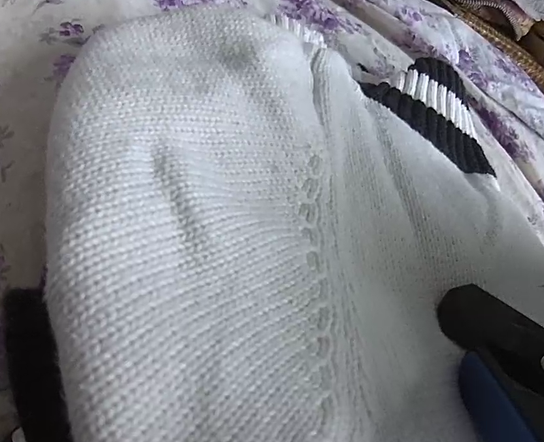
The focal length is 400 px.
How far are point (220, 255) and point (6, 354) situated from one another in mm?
57

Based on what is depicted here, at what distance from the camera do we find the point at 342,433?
0.073 meters

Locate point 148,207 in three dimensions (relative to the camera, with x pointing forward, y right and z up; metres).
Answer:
(0.078, -0.025, 0.003)

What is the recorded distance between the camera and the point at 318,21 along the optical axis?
231mm

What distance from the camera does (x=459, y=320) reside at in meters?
0.105

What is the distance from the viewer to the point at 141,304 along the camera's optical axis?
68 mm

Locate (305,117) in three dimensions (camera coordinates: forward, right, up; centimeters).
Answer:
(11.8, 1.0, 3.1)

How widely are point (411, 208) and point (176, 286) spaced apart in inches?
3.32

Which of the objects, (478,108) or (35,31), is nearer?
(35,31)

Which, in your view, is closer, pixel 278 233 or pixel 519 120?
pixel 278 233

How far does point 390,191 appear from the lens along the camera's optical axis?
0.127 m

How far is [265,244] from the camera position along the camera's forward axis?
0.294 ft

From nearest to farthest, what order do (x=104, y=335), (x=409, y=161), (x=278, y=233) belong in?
1. (x=104, y=335)
2. (x=278, y=233)
3. (x=409, y=161)

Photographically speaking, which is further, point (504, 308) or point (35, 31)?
point (35, 31)

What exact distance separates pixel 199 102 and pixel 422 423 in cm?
9.8

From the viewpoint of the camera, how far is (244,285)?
8.1 cm

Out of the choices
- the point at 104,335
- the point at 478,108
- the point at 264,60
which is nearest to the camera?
the point at 104,335

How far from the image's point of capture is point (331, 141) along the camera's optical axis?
0.401 ft

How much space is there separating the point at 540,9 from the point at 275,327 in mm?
539

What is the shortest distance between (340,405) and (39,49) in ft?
0.508

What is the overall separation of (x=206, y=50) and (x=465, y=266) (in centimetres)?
10.5

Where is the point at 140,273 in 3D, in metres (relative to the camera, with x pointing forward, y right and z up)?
(0.070, -0.024, -0.009)

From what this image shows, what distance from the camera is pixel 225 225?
0.283ft
